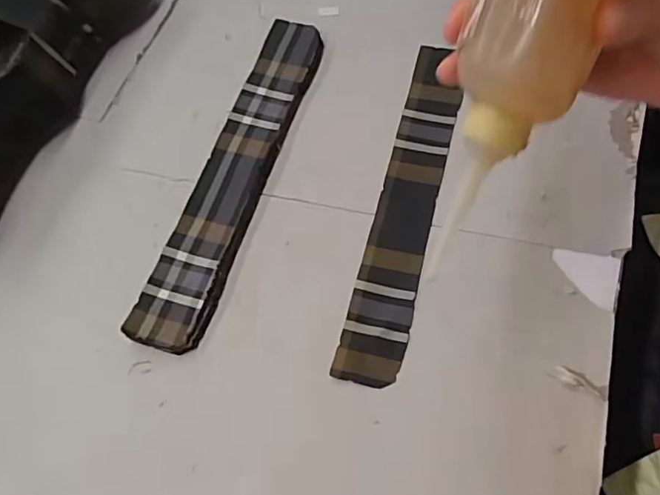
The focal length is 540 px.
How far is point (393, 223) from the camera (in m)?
0.372
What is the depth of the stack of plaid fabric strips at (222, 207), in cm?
38.2
